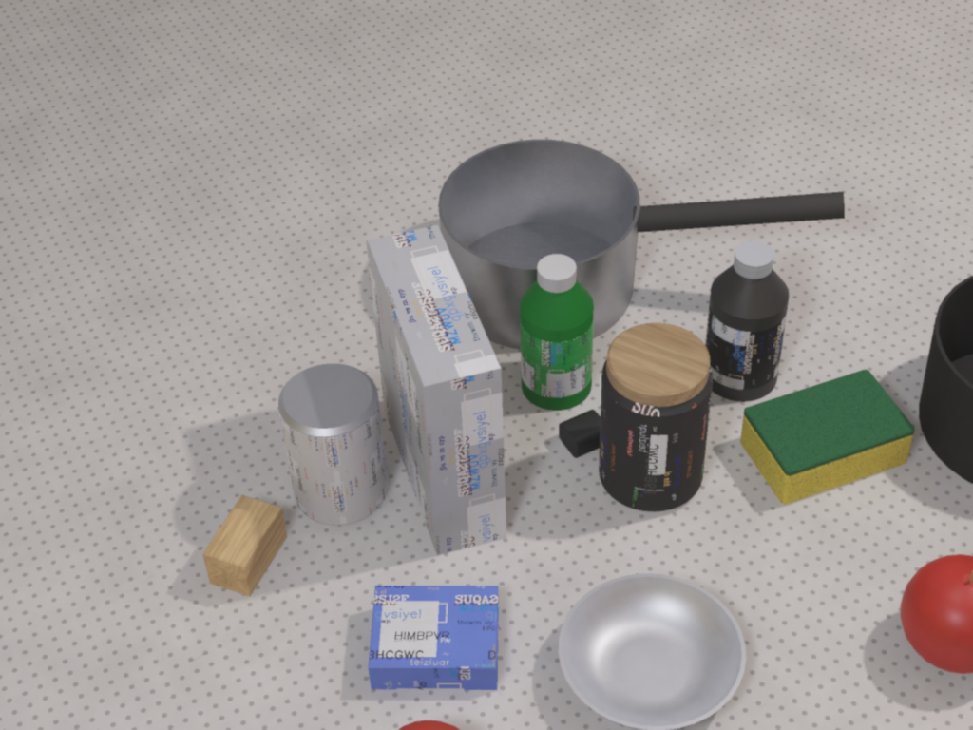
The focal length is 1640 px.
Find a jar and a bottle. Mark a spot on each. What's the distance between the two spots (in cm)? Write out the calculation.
Jar: at (654, 416), depth ≈ 117.9 cm
Bottle: at (747, 324), depth ≈ 127.8 cm
Gap in the image plane ≈ 10.8 cm
Depth gap = 127.8 - 117.9 = 9.9 cm
Distance = √(gap in the image plane² + depth gap²) = √(10.8² + 9.9²) = 14.7 cm
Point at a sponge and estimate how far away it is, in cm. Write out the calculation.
Position in the image: (826, 435)
Opposite edges: (752, 460), (900, 410)
Apparent size = √((900 - 752)² + (460 - 410)²) = 156 px
True size ≈ 12.0 cm
Distance from the camera = focal length × true size / apparent size = 1640 × 12.0 / 156 = 126.2 cm
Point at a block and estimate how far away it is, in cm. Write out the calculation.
Position in the image: (245, 546)
Opposite edges: (220, 585), (270, 504)
Apparent size = √((270 - 220)² + (585 - 504)²) = 95 px
True size ≈ 7.0 cm
Distance from the camera = focal length × true size / apparent size = 1640 × 7.0 / 95 = 120.8 cm
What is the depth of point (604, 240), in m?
1.48
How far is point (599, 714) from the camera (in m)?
1.11
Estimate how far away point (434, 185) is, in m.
1.55
